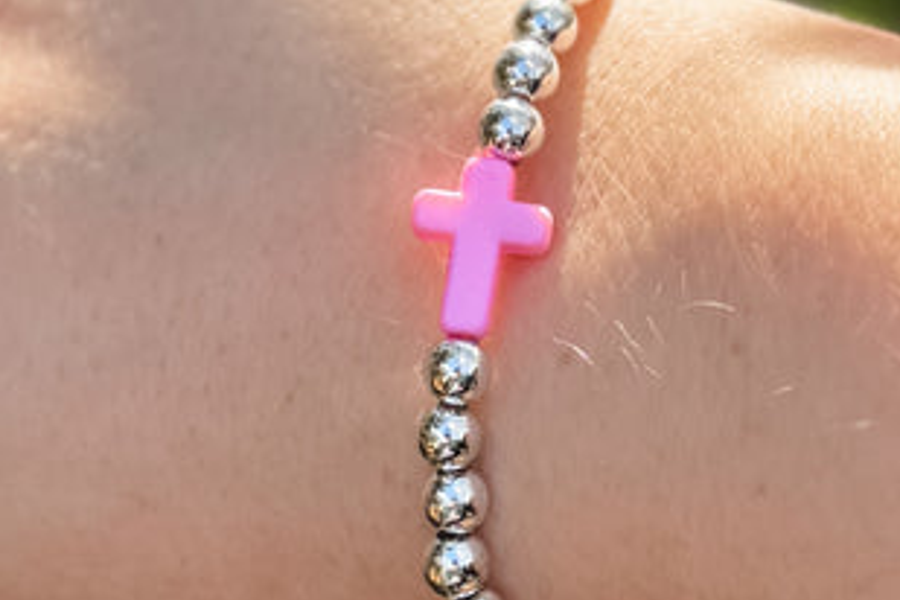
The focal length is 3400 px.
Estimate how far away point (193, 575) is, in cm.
27.2
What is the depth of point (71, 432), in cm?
27.3
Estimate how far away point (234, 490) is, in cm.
27.1
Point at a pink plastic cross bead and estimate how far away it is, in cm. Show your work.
Position in the image: (479, 237)
Edge pixels: (464, 336), (493, 155)
Size in the image = √((493 − 464)² + (336 − 155)²) = 183 px
Physical size ≈ 1.4 cm
Depth = focal length × physical size / size in the image = 3400 × 1.4 / 183 = 26.0 cm
